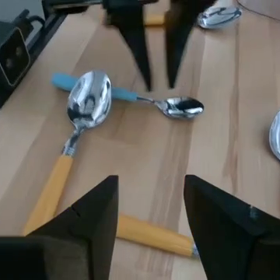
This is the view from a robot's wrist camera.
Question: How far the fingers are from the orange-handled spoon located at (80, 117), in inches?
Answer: 5.4 inches.

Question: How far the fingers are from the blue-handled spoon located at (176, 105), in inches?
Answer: 6.2 inches.

